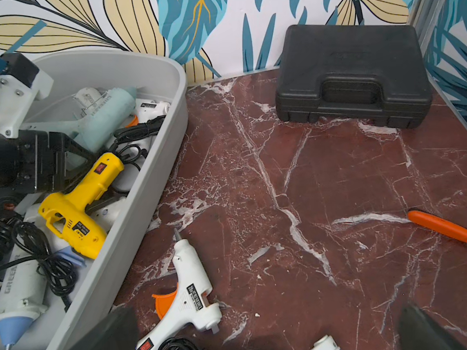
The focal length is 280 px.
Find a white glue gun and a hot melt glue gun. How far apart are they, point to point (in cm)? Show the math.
White glue gun: at (180, 307), depth ≈ 31.6 cm
Hot melt glue gun: at (61, 211), depth ≈ 34.5 cm
Gap across the image ≈ 18.7 cm
Depth gap = 34.5 - 31.6 = 2.9 cm
Straight-line distance = √(gap across the image² + depth gap²) = √(18.7² + 2.9²) = 18.9 cm
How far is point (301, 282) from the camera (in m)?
0.34
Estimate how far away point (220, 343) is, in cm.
31.3
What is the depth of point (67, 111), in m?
0.53
